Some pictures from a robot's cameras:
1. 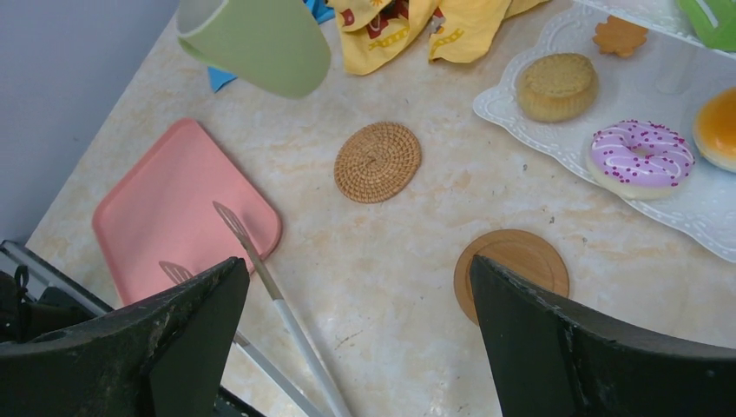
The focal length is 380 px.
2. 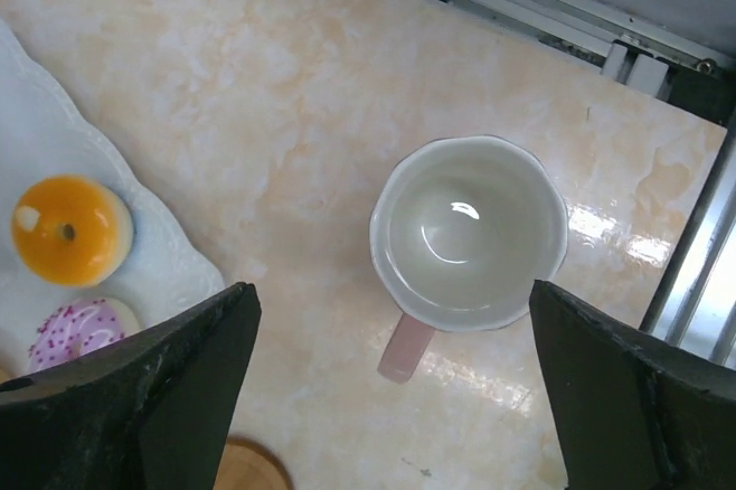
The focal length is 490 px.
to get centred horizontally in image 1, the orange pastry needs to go left.
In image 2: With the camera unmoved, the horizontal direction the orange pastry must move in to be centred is right.
